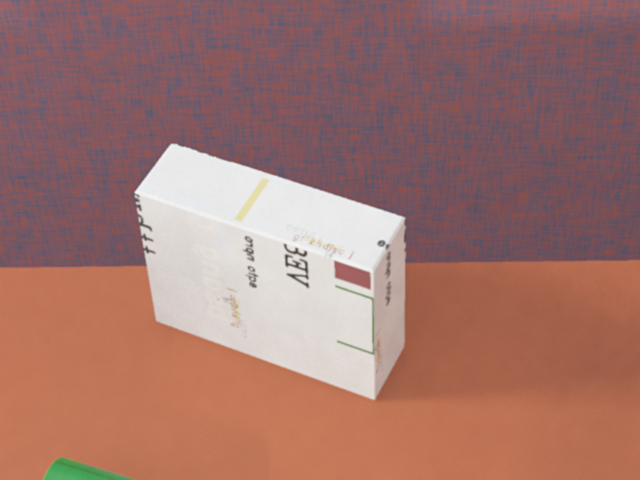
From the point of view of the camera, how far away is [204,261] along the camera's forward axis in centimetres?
53.7

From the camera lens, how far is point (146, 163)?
0.918 m

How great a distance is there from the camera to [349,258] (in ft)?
1.652

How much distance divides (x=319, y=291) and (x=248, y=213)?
0.112 ft

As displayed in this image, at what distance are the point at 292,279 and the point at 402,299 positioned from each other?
0.043 metres

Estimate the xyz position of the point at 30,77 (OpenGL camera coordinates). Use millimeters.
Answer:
(-157, 88, -870)

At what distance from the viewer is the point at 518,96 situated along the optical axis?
0.876 metres

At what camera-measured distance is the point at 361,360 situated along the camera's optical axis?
0.537m

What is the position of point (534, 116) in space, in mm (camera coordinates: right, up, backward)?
(119, 68, -887)

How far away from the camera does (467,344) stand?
0.566 m

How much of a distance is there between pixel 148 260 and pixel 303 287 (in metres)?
0.062

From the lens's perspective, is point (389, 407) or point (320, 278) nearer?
point (320, 278)

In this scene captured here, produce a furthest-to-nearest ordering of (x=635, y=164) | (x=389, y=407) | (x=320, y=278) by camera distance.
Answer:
(x=635, y=164)
(x=389, y=407)
(x=320, y=278)

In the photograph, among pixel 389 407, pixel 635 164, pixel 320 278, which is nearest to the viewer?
pixel 320 278

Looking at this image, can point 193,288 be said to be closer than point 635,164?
Yes

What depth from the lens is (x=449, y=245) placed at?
0.967 m

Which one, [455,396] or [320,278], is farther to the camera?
[455,396]

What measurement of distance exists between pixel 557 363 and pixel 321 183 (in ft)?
1.267

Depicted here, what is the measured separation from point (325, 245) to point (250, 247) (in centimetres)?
2.7

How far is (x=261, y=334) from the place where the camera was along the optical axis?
55.2 centimetres

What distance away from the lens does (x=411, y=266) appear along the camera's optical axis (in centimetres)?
59.1

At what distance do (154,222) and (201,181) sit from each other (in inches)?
0.85

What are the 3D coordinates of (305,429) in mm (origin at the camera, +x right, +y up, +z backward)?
(-5, -64, -543)
